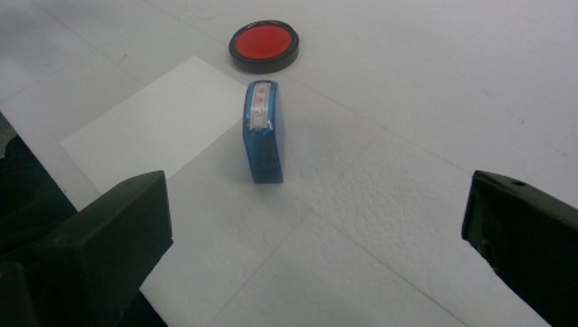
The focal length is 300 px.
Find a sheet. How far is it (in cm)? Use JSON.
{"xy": [157, 128], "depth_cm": 25.3}
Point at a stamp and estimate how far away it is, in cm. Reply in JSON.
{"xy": [263, 130], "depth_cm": 17.1}
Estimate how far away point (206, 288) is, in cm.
17.9
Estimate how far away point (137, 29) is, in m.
0.34
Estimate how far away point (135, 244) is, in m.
0.07
